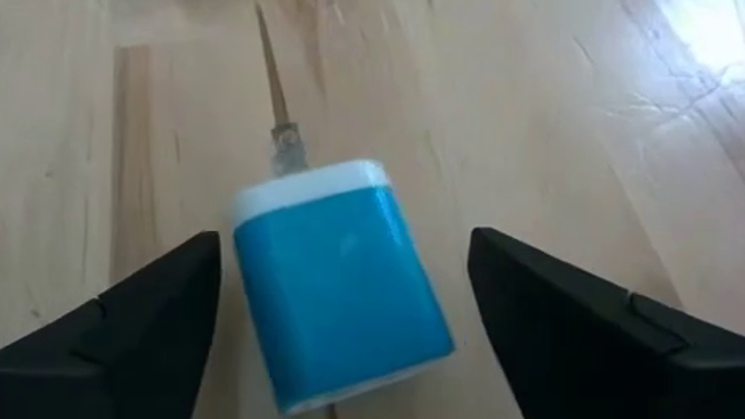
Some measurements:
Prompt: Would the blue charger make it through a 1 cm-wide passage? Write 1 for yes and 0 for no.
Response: 0

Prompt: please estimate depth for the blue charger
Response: approximately 8.8 cm

